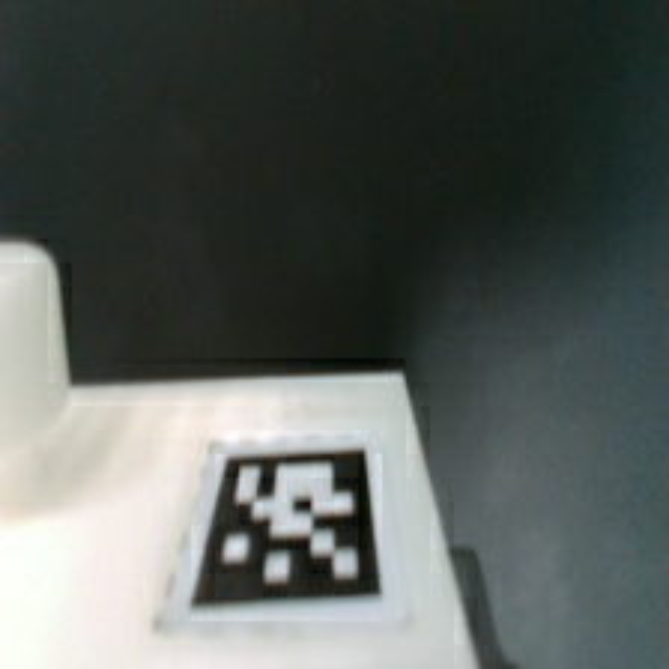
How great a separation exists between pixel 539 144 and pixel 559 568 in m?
0.056

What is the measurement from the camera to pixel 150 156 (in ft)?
0.314

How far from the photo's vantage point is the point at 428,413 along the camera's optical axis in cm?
10.6

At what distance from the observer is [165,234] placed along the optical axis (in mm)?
98

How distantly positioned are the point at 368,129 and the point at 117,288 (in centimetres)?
5.6

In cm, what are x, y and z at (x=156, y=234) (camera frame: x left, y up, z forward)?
(3.8, 1.1, 9.8)

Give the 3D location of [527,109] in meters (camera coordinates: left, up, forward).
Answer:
(-0.039, 0.026, 0.098)

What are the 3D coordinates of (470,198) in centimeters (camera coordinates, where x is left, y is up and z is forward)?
(-2.8, 1.6, 10.0)

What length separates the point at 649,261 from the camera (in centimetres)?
10.3

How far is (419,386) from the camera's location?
105 mm

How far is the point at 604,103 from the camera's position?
98 mm

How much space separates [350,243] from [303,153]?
0.047 feet

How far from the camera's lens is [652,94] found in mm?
98

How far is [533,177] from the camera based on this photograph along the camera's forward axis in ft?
0.326

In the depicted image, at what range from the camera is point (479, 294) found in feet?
0.336

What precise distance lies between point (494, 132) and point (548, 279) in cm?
2.2

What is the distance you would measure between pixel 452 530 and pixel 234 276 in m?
0.059

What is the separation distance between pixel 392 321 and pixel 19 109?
7.9cm
